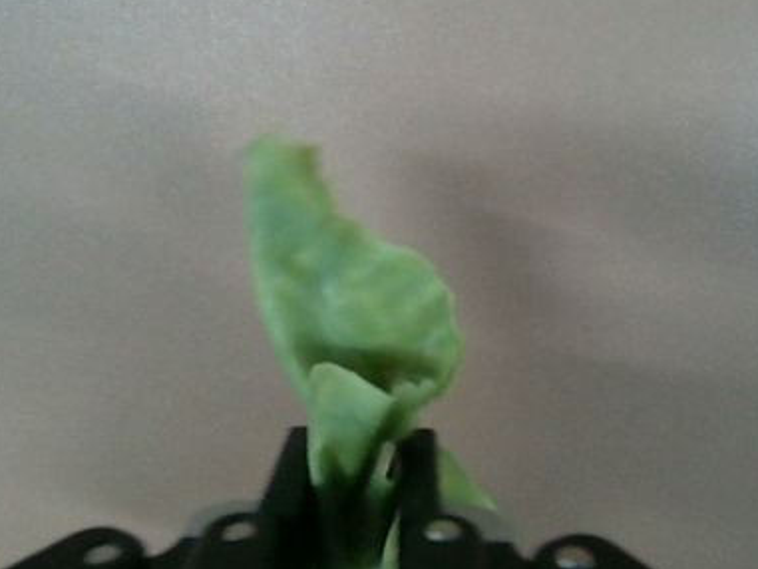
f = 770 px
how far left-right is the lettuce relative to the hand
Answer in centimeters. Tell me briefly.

About 0.1 cm to the left, I think.

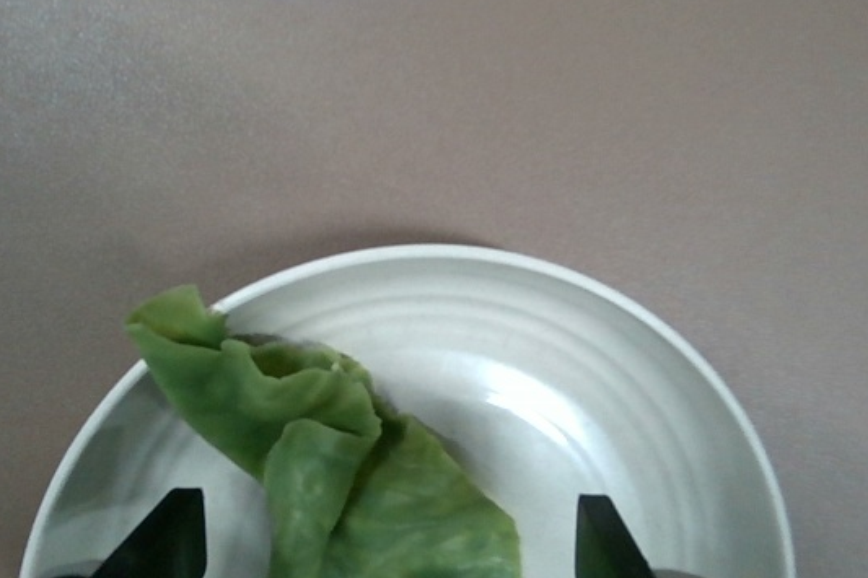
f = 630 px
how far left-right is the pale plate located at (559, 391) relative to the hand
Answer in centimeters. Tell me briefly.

About 4.6 cm to the right, I think.

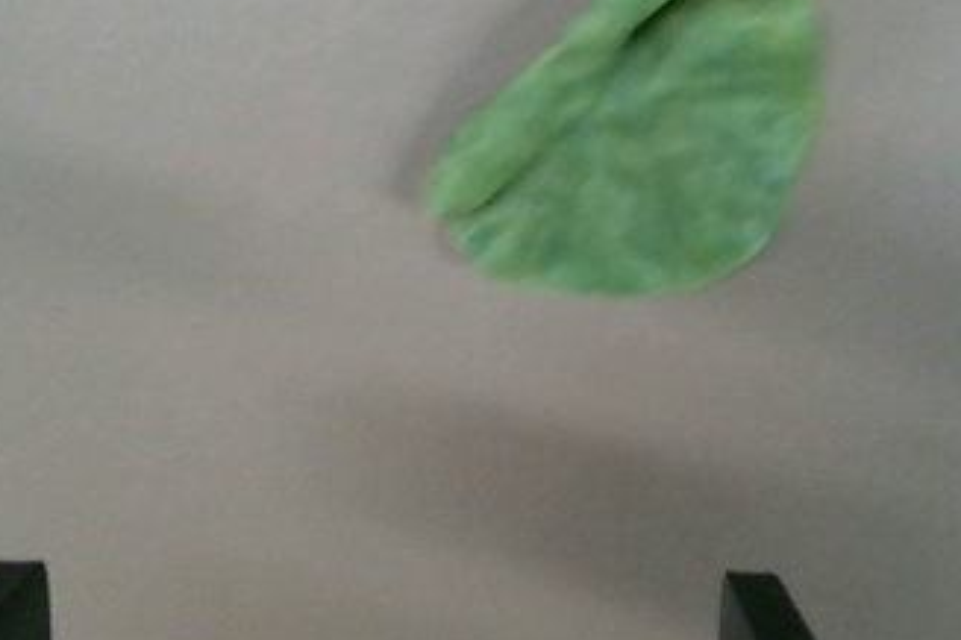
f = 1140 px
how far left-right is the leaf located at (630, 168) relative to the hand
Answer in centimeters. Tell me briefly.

About 5.5 cm to the right, I think.

